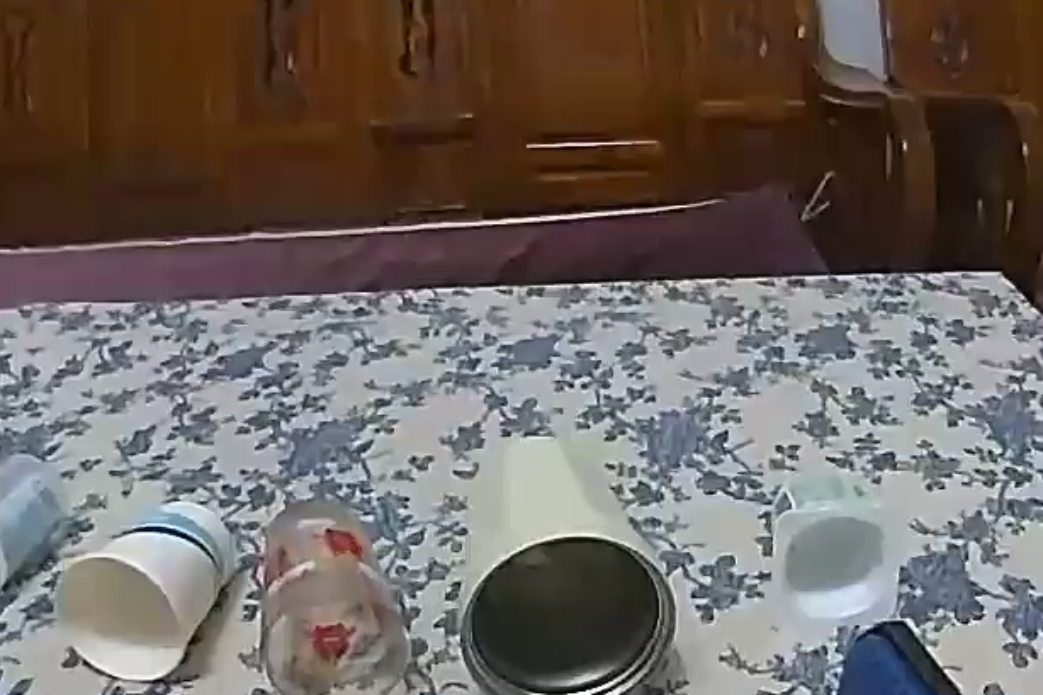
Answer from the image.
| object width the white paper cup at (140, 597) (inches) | 2.5 |
